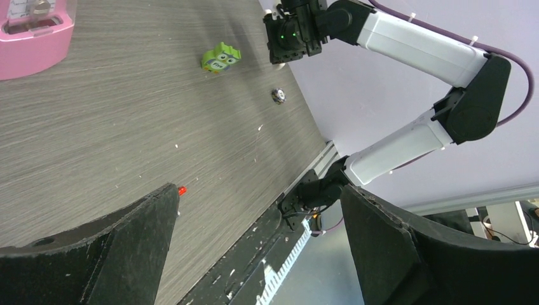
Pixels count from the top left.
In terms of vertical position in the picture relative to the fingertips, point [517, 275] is further down.
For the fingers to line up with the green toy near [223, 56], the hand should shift 8 cm to the left.
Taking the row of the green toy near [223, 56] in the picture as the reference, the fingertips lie below it.
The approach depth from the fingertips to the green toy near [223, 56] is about 38 cm.
